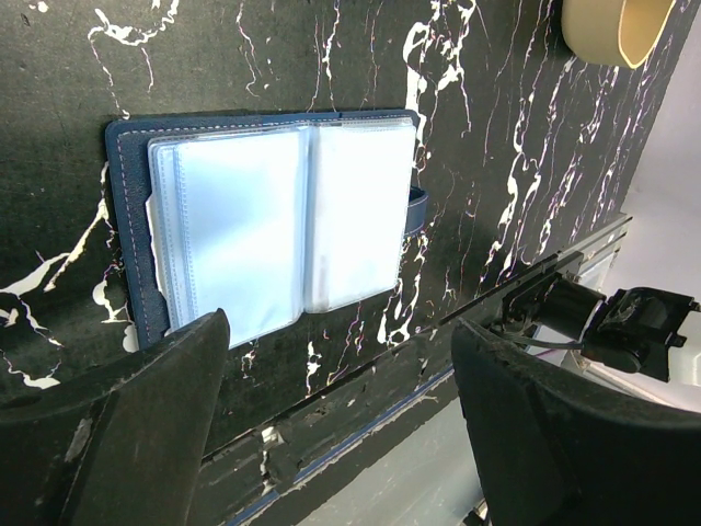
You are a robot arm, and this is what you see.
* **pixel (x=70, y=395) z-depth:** 76 millimetres
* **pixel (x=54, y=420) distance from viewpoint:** 61 millimetres
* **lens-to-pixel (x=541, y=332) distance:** 580 millimetres
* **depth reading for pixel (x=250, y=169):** 168 millimetres
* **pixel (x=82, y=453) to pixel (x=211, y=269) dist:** 111 millimetres
